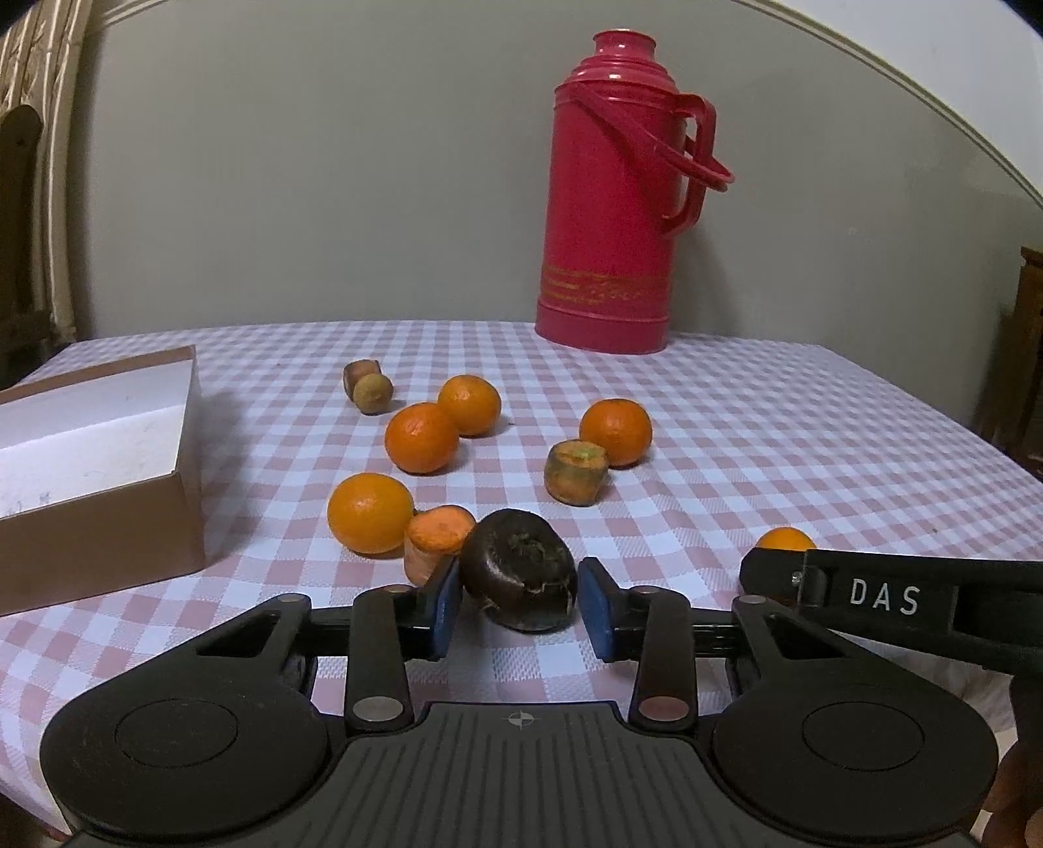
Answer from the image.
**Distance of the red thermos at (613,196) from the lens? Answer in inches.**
~16.4 inches

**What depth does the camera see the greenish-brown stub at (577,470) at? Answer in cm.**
~22.6 centimetres

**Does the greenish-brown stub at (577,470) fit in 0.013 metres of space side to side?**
no

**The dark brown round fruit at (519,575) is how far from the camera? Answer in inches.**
~5.5 inches

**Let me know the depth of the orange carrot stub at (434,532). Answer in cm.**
~16.7 centimetres

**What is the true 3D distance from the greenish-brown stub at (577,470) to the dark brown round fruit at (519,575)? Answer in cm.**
~9.4 centimetres

